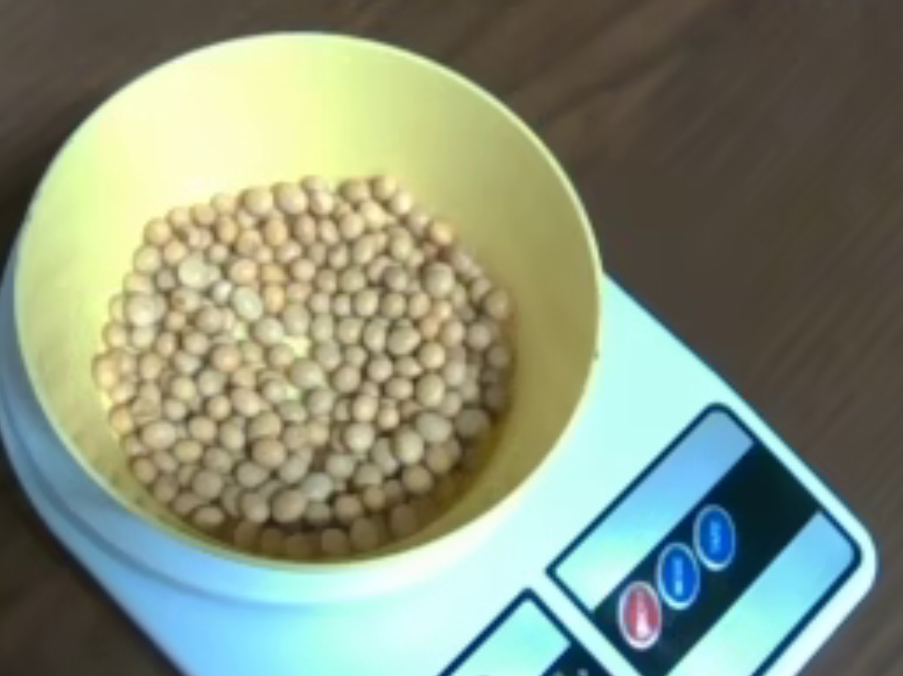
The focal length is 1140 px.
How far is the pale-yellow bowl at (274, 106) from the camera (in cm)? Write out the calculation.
Physical size ≈ 12.1 cm
Edges: (51, 172), (564, 429)
Apparent size = √((564 − 51)² + (429 − 172)²) = 574 px
Distance = focal length × physical size / apparent size = 1140 × 12.1 / 574 = 24.0 cm
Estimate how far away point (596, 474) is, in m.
0.290
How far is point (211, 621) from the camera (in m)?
0.272
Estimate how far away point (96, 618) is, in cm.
29.2
